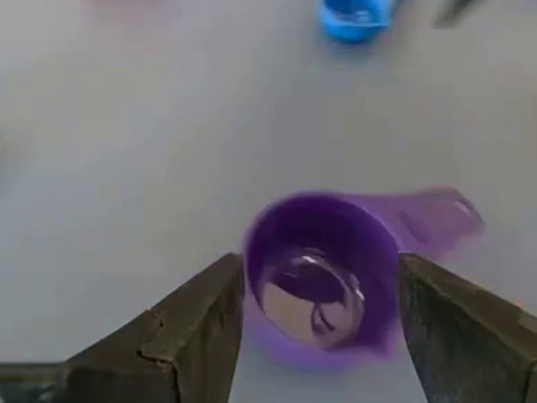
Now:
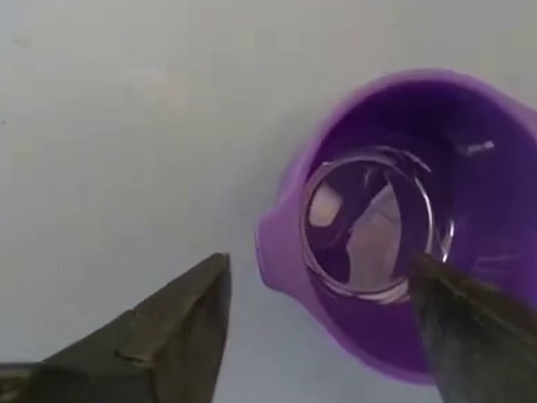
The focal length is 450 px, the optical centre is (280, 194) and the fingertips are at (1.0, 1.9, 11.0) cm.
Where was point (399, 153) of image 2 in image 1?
[305, 250]
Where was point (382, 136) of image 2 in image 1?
[291, 240]
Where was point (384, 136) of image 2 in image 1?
[291, 239]
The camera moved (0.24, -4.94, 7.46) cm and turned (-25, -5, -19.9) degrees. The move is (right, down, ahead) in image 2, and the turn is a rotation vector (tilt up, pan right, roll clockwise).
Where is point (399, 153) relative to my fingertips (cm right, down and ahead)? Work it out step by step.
In image 1: (305, 250)
Lens distortion: small
Without the rotation = (305, 250) rotated by (25, 5, 19.9) degrees = (360, 65)
Disparity in y = 65 - 153 = -88 px
Pixels from centre = 65 - 194 = -129 px
Depth = (focal length * move down - pixels from centre * move ahead) / disparity = (450 * (-4.94) - (-129) * 7.46) / (-88) = (-2223 - (-962.34)) / (-88) = -1260.66 / (-88) = 14.3 cm
Right of the camera = (x - centre x) * depth / focal length = (399 - 280) * 14.3 / 450 = 3.8 cm
Down from the camera = (y - centre y) * depth / focal length = (153 - 194) * 14.3 / 450 = -1.3 cm
From the fingertips = (right, down, depth) - fingertips = (3.8, -1.3, 14.3) - (1.0, 1.9, 11.0) = (2.8, -3.2, 3.3) cm
Would the fingertips close on that exact spot? no
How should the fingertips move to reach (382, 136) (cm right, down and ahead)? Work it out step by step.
In image 1: (291, 240)
Lens distortion: small
Without the rotation = (291, 240) rotated by (25, 5, 19.9) degrees = (350, 50)
Disparity in y = 50 - 136 = -86 px
Pixels from centre = 50 - 194 = -144 px
Depth = (focal length * move down - pixels from centre * move ahead) / disparity = (450 * (-4.94) - (-144) * 7.46) / (-86) = (-2223 - (-1074.24)) / (-86) = -1148.76 / (-86) = 13.4 cm
Right of the camera = (x - centre x) * depth / focal length = (382 - 280) * 13.4 / 450 = 3.0 cm
Down from the camera = (y - centre y) * depth / focal length = (136 - 194) * 13.4 / 450 = -1.7 cm
From the fingertips = (right, down, depth) - fingertips = (3.0, -1.7, 13.4) - (1.0, 1.9, 11.0) = (2.0, -3.6, 2.4) cm
Would the fingertips close on that exact spot? no
